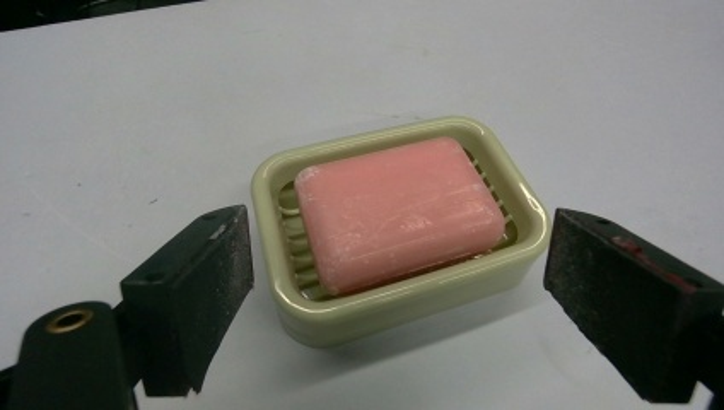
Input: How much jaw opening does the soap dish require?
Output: Approx. 119 mm
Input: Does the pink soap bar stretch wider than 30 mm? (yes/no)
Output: Yes
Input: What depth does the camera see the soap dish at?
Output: Approx. 136 mm
